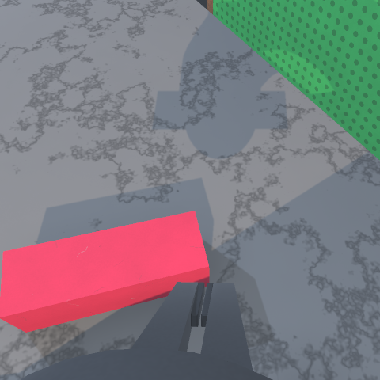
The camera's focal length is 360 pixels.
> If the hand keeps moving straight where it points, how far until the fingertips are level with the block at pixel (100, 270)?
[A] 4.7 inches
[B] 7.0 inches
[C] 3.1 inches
C
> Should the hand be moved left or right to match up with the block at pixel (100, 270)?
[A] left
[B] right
A
